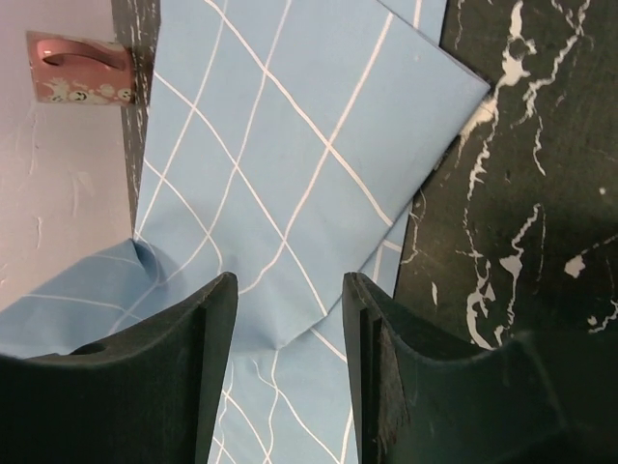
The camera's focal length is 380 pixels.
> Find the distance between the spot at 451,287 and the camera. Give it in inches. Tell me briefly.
Roughly 6.5 inches.
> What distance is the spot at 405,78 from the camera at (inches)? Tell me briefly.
It's 6.6 inches away.
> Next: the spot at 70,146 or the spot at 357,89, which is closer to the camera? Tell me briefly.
The spot at 357,89 is in front.
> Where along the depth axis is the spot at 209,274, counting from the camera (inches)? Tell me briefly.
I'd say 13.1 inches.
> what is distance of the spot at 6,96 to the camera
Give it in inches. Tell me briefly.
22.3 inches.
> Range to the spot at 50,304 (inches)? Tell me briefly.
Around 10.5 inches.
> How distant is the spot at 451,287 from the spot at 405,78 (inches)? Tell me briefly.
I'd say 3.7 inches.
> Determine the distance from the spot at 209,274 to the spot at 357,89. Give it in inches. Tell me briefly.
Approximately 8.3 inches.
